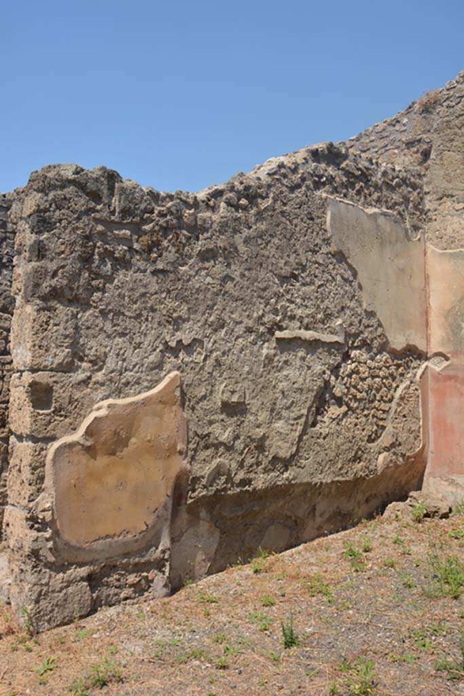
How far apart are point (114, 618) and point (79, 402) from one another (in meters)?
1.14

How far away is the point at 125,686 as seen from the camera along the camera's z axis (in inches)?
110

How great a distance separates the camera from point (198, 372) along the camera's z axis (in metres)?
3.99

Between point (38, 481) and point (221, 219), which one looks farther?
point (221, 219)

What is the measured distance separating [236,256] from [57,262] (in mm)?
1234

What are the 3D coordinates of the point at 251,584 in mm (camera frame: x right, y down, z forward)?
(118, 1409, 3910)

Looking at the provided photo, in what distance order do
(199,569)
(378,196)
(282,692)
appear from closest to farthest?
(282,692) → (199,569) → (378,196)

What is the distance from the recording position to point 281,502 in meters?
4.46

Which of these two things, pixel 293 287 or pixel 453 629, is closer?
pixel 453 629

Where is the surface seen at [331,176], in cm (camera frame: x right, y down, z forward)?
(75, -130, 497)

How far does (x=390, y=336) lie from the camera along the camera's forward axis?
533 centimetres

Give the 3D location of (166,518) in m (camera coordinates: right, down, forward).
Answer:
(-0.38, 0.98, 3.77)

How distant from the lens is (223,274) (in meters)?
4.16

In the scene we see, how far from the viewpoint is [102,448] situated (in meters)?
3.51

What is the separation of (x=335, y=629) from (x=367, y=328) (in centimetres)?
250

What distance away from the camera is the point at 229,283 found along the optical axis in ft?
13.8

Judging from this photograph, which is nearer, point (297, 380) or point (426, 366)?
point (297, 380)

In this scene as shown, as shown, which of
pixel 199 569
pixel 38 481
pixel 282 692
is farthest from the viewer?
pixel 199 569

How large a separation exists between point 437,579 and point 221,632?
4.40 ft

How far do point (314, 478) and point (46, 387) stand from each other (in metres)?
2.08

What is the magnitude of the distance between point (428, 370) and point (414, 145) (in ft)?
6.73

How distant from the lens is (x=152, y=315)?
380 centimetres

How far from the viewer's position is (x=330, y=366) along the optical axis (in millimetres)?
4789
